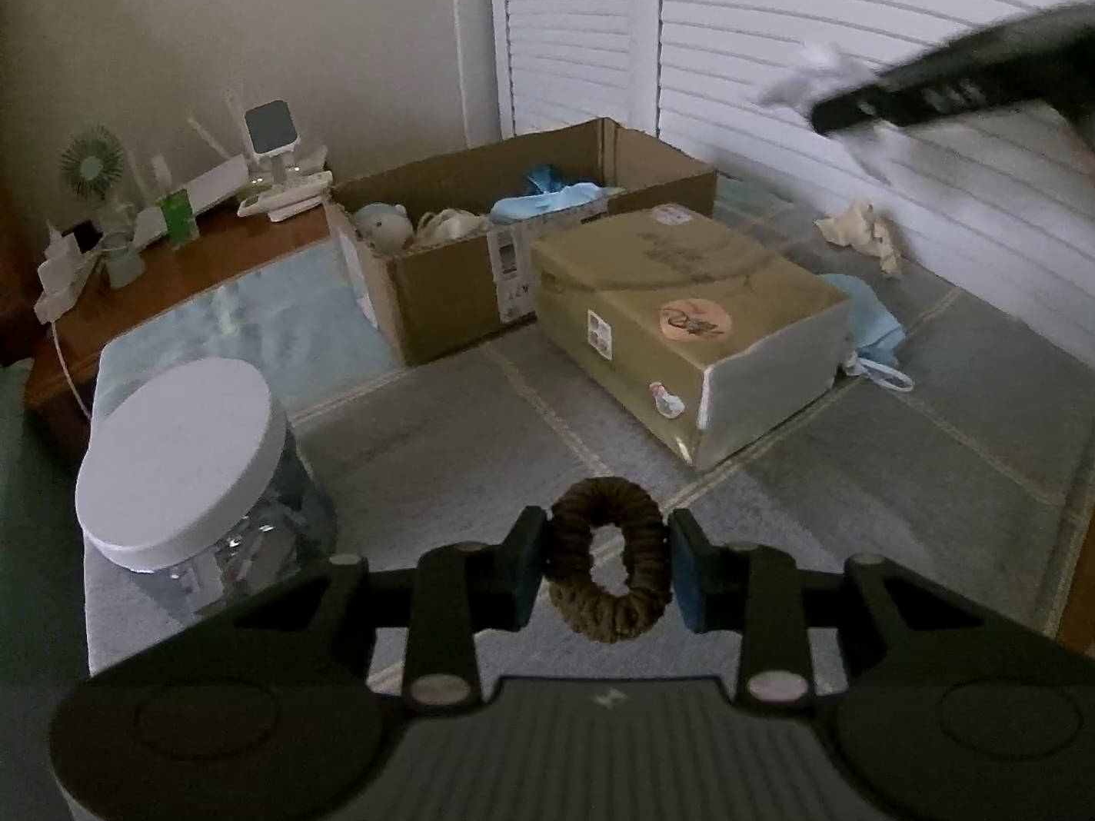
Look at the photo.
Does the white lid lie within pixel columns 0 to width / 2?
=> yes
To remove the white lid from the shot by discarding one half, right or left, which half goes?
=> left
